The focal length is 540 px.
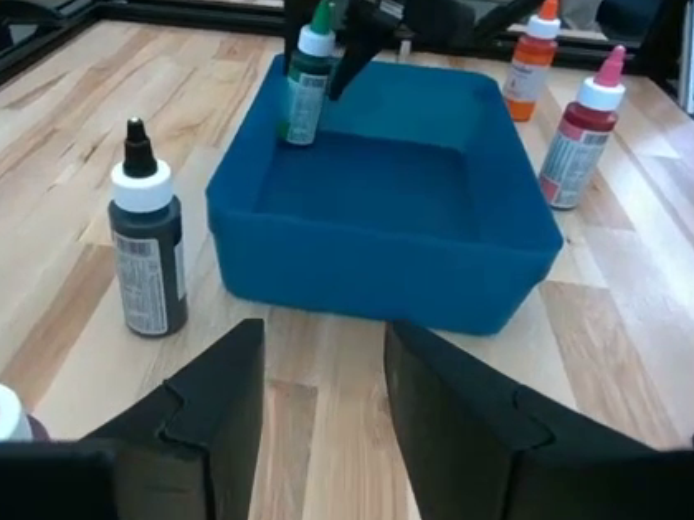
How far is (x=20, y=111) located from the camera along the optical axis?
46.5cm

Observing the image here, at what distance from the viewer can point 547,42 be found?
0.52m

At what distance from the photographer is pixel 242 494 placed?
0.08 metres

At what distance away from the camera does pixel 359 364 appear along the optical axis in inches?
11.45

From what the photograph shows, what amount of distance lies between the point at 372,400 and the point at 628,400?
13.2cm

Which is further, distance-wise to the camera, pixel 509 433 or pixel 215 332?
pixel 215 332

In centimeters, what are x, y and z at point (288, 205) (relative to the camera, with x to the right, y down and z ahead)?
(-4.5, -4.1, 40.1)

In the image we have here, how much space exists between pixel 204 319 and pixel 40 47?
0.47m

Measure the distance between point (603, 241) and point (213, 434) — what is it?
15.58 inches

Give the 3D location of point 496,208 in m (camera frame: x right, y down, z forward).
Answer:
(0.097, -0.034, 0.369)

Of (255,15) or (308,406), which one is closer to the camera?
(308,406)

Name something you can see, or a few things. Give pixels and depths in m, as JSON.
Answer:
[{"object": "black-capped bottle", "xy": [147, 246], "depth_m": 0.245}, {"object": "orange bottle", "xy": [534, 61], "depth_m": 0.533}, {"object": "pink-capped bottle", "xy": [580, 127], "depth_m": 0.400}]

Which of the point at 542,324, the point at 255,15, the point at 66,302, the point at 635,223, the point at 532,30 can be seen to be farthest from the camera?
the point at 255,15

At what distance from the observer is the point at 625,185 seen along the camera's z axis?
0.48 metres

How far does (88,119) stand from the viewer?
467mm

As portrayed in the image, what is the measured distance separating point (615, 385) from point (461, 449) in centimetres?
26.3

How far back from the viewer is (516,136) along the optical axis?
0.36 m

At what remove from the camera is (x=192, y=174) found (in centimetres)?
41.5
